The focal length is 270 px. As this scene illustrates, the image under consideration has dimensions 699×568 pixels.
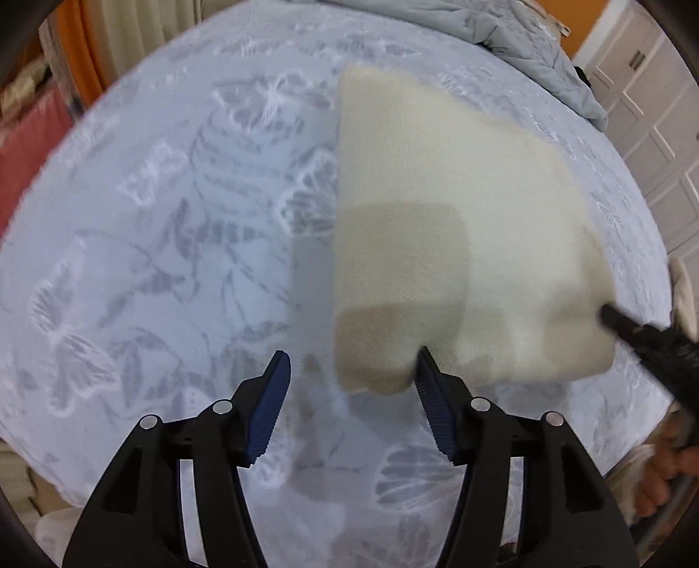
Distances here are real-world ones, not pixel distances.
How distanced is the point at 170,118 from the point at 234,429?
294 mm

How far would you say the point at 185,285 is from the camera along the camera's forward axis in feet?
0.478

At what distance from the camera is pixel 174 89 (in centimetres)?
21.6

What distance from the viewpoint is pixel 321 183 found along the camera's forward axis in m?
0.191

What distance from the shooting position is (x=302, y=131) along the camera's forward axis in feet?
0.690

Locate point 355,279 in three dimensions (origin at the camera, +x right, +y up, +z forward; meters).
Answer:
(0.003, 0.002, 0.122)

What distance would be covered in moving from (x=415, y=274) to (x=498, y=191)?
8.5cm

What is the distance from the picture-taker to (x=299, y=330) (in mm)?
151

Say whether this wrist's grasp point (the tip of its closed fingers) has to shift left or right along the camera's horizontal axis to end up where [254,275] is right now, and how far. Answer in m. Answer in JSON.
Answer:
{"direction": "left", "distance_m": 0.057}

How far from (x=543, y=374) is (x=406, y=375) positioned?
10.0 cm

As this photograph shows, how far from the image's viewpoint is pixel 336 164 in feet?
0.661

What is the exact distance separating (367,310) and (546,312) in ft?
0.367

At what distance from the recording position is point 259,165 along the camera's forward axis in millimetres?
187

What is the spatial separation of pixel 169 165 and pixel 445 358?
0.245 metres

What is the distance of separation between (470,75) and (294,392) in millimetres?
606

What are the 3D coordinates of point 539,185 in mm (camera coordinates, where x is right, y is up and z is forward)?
(146, 75, 157)

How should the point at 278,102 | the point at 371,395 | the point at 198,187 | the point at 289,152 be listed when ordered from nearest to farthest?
1. the point at 371,395
2. the point at 198,187
3. the point at 289,152
4. the point at 278,102

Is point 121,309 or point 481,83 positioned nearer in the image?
point 121,309

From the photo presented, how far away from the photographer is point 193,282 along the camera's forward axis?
0.484 feet

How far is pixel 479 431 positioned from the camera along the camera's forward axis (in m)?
0.064

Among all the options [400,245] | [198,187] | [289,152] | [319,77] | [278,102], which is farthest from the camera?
[319,77]

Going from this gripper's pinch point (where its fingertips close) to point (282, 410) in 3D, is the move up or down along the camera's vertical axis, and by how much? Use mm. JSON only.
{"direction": "down", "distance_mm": 34}

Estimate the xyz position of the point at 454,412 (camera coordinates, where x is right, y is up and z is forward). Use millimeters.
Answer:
(33, -40, 73)

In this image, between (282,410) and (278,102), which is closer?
(282,410)

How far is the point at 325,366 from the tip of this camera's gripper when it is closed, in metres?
0.024

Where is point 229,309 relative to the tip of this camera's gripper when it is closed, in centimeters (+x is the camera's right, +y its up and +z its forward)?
(-7.0, 2.0, 1.7)

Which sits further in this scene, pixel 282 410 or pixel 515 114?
pixel 515 114
